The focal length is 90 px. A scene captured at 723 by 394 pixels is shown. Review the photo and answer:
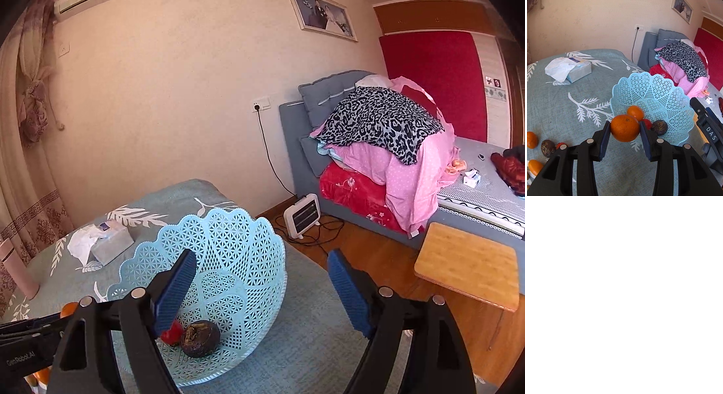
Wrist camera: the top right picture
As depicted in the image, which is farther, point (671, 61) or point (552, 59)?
point (671, 61)

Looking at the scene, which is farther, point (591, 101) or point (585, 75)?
point (585, 75)

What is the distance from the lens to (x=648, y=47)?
54.79 inches

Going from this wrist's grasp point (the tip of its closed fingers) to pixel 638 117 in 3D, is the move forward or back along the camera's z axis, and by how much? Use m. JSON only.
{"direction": "forward", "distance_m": 0.073}

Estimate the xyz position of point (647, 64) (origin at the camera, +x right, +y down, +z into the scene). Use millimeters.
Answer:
(393, -590, 1519)

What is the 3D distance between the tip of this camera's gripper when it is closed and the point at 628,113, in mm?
84

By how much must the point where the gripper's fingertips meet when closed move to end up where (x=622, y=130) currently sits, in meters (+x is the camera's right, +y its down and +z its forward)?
(-0.002, 0.001, -0.024)

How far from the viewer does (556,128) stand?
0.17 m

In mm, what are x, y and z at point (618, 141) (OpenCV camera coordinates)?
(-15, 94, 183)

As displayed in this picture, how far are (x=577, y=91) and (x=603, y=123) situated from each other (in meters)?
0.13

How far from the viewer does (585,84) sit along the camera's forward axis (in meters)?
0.28

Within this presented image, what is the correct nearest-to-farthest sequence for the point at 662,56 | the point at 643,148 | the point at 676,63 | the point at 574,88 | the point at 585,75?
the point at 643,148
the point at 574,88
the point at 585,75
the point at 676,63
the point at 662,56

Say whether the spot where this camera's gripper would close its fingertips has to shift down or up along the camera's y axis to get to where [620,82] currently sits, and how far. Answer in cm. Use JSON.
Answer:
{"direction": "up", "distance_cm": 7.6}

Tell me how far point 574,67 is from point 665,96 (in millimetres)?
304

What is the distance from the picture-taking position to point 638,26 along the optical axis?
3.719 ft

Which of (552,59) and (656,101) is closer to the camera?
(656,101)

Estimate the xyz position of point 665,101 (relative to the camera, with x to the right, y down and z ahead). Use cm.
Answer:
(12.5, 1.2, 27.1)

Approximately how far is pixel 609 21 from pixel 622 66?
991 millimetres

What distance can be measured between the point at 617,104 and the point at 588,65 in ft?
0.63

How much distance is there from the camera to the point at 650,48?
4.487ft

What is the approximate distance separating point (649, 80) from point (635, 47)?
139.5 centimetres

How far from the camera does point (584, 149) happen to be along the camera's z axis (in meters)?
0.06

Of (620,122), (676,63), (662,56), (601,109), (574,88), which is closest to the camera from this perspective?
(620,122)

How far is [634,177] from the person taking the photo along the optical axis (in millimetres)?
132

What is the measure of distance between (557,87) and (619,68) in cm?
26.1

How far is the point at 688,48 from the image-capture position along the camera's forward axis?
1129mm

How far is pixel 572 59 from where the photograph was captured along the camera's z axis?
11.45 inches
